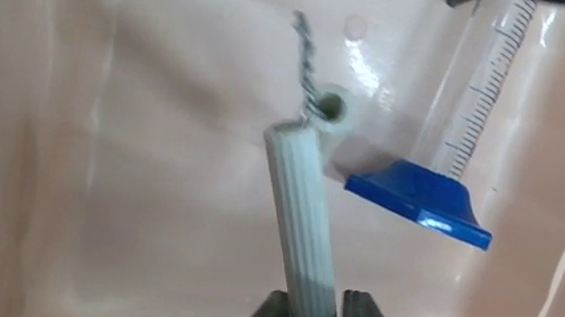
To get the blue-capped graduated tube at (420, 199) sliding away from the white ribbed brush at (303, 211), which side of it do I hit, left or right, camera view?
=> left
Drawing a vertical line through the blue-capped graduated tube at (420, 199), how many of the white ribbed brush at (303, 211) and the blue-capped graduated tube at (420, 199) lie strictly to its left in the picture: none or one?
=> one
